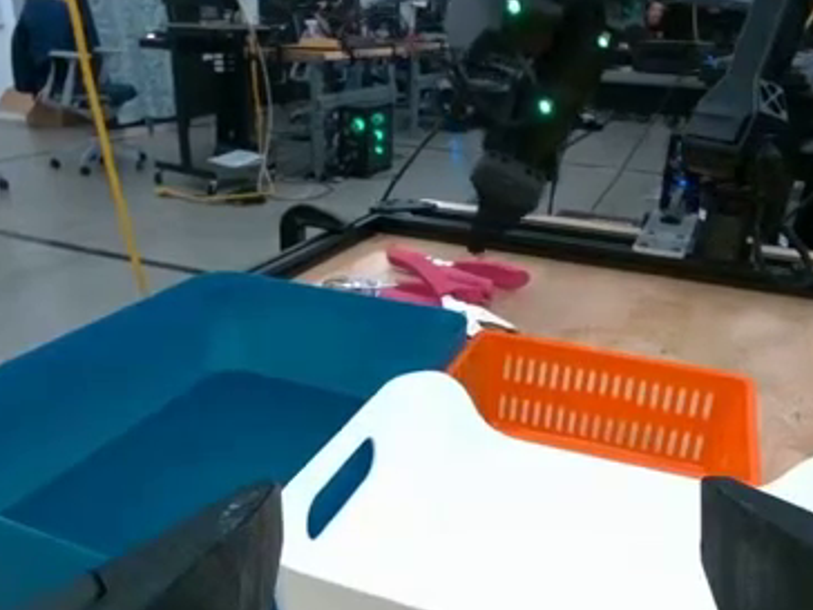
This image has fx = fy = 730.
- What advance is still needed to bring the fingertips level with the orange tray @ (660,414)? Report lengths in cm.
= 28.5
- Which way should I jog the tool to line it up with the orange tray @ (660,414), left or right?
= right
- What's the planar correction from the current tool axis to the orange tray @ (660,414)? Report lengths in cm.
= right 12.6 / down 10.6
